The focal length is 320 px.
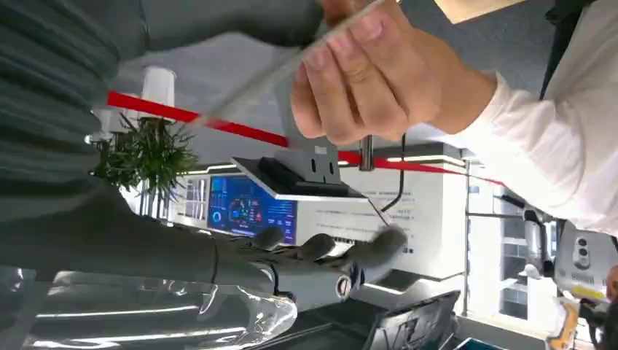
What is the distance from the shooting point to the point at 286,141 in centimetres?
114.2

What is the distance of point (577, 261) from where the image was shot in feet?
4.274

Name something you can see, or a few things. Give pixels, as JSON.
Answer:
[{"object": "card", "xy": [291, 62]}]

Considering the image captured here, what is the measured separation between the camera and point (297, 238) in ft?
20.176

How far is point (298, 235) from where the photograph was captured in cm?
614.7

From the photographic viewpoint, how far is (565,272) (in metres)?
1.341

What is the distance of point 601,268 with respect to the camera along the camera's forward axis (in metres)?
1.224
